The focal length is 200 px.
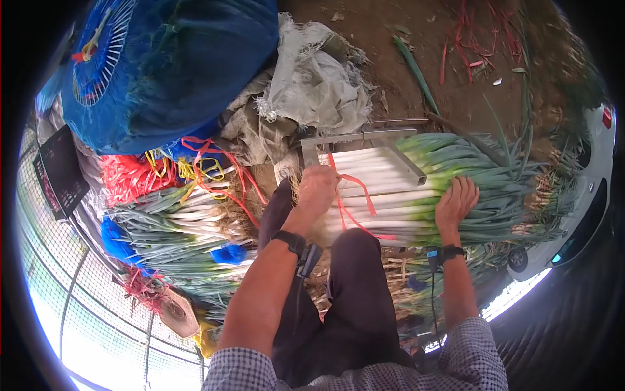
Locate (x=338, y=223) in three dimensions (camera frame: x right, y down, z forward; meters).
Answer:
(0.044, 0.058, 0.537)

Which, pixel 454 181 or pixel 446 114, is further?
pixel 446 114

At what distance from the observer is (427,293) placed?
1.443m

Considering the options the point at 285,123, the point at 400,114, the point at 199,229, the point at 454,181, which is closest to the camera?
the point at 454,181

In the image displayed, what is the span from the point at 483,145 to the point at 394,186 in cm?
46.0

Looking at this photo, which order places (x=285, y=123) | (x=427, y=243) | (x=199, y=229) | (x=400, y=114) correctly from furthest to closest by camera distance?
(x=199, y=229), (x=400, y=114), (x=285, y=123), (x=427, y=243)

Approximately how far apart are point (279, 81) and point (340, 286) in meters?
0.516

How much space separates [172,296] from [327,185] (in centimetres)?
177.4

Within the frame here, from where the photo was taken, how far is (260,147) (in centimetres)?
67.1

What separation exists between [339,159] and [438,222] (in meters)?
0.331

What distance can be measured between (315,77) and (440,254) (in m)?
0.634

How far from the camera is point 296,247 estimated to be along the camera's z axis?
1.133ft

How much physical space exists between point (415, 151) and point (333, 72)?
380 millimetres

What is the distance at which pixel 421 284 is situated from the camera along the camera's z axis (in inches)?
55.44

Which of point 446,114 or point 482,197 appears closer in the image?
point 482,197

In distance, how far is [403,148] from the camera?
59.4cm

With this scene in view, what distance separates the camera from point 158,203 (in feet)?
2.441

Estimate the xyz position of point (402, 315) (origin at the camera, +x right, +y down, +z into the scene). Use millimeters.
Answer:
(987, 1392, 2038)

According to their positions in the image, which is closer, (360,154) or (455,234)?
(455,234)

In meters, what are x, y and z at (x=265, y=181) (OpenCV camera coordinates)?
(-0.255, -0.092, 0.874)

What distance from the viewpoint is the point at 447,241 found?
1.436 feet

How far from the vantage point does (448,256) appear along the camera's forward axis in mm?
423

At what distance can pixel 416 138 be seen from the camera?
0.606 meters
